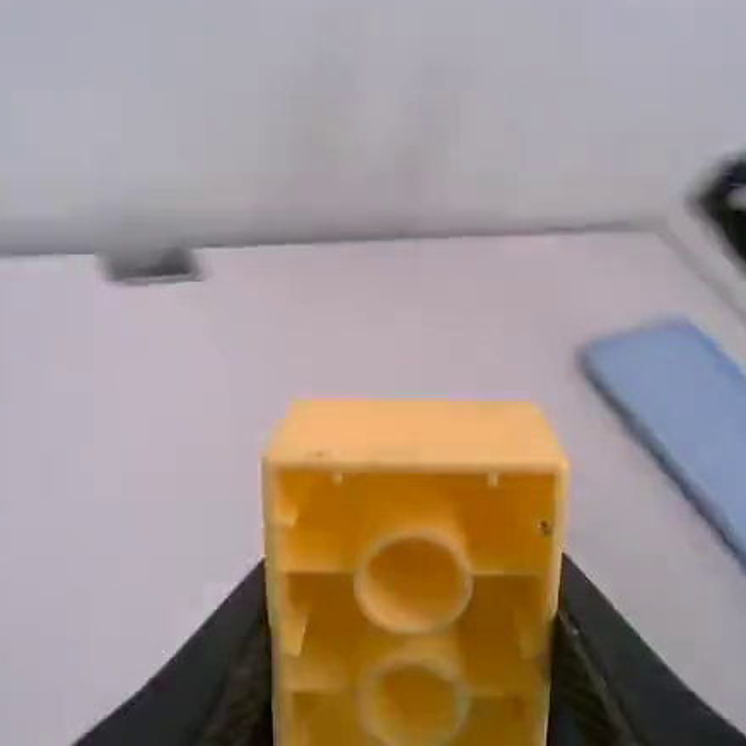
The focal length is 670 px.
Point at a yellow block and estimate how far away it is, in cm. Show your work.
Location: (415, 514)
Edges: (267, 573), (559, 573)
Size in the image = 559 − 267 = 292 px
Actual size ≈ 3.2 cm
Distance = focal length × actual size / size in the image = 670 × 3.2 / 292 = 7.3 cm
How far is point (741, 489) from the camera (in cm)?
62.3
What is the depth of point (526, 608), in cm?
7.4
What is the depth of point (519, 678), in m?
0.075
